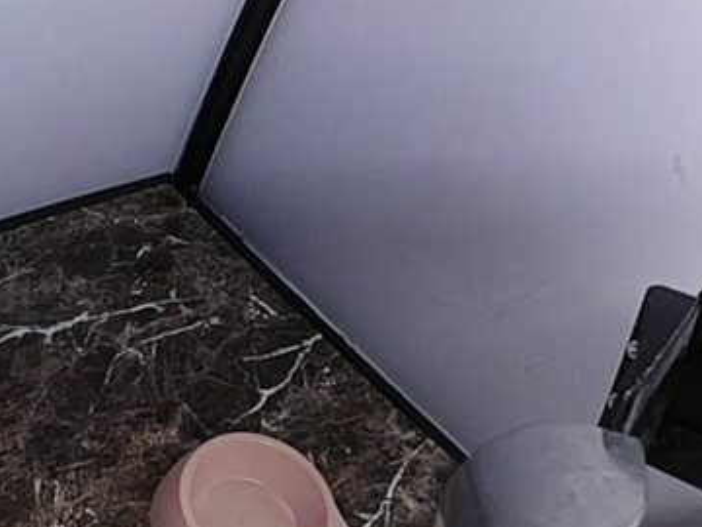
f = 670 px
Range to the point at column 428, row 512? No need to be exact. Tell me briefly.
65 cm or so.
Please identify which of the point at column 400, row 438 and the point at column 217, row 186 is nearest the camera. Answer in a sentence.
The point at column 400, row 438 is closest.
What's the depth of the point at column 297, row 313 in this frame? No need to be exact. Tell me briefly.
About 79 cm.
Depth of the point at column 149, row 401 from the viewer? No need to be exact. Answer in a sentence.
That's 61 cm.
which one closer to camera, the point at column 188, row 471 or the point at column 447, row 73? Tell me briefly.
Looks like the point at column 188, row 471.
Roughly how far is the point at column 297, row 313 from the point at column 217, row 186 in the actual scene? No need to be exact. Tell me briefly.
Just about 24 cm.
